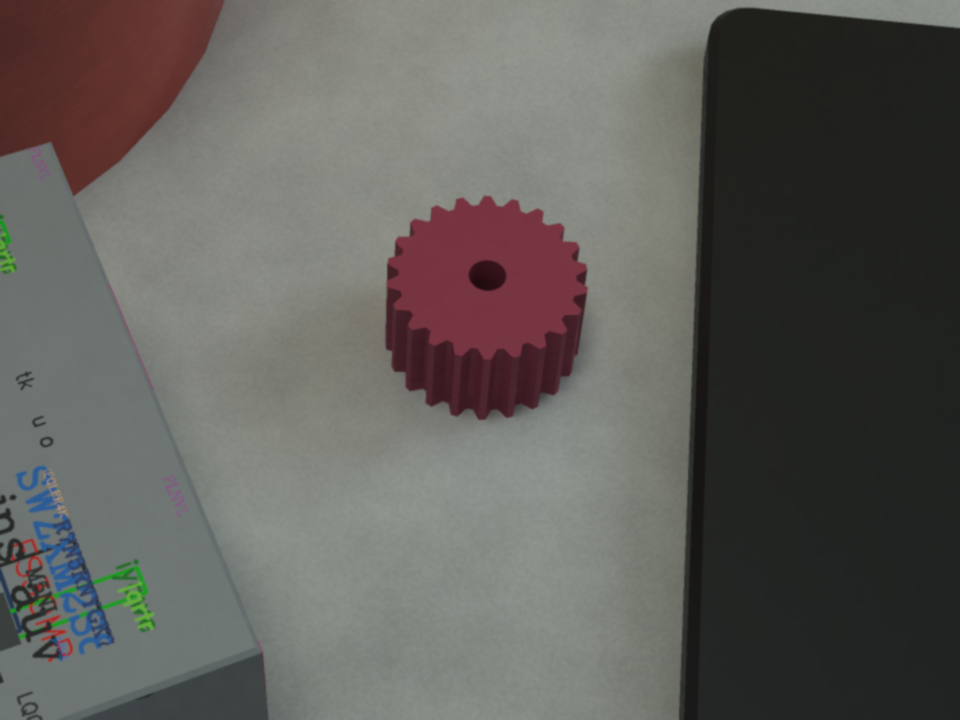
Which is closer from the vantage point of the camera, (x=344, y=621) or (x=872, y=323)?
(x=344, y=621)

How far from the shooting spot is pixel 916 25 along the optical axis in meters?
0.447

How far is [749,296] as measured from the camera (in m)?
0.406

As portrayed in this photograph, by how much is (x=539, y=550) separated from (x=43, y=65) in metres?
0.127

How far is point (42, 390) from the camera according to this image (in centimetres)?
32.7

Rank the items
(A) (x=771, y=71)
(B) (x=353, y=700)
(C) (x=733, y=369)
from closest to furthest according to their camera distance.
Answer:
(B) (x=353, y=700), (C) (x=733, y=369), (A) (x=771, y=71)

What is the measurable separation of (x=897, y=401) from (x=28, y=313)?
0.161m

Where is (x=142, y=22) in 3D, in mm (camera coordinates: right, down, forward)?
(-65, -65, 411)

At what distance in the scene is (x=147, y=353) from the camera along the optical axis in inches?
16.01

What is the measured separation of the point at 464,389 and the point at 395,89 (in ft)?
0.267

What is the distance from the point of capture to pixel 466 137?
1.444 ft

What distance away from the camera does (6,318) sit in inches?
13.16

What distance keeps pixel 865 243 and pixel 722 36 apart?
5.8cm

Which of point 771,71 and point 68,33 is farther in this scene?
point 771,71

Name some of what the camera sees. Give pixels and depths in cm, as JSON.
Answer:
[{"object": "gear", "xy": [484, 307], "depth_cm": 39.1}]

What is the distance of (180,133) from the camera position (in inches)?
17.21

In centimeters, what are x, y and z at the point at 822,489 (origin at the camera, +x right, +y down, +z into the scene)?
(6.2, 2.3, 38.3)

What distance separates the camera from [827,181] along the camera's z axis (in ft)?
1.387
